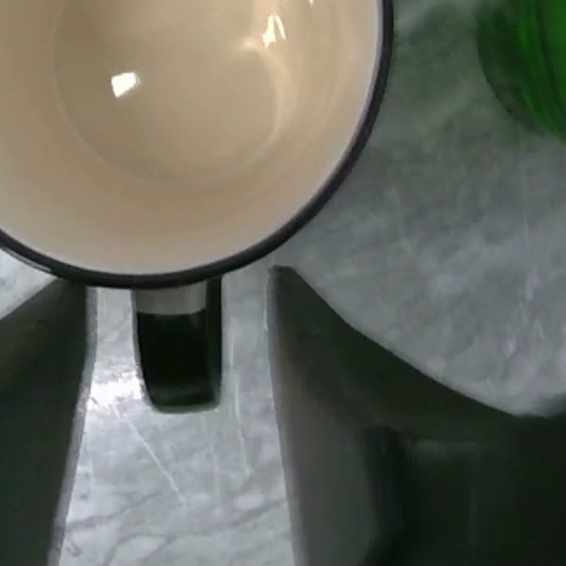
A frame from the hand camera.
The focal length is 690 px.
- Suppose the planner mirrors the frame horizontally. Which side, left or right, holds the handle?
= right
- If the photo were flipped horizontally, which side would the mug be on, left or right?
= right
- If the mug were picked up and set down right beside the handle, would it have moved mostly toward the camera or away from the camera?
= toward the camera
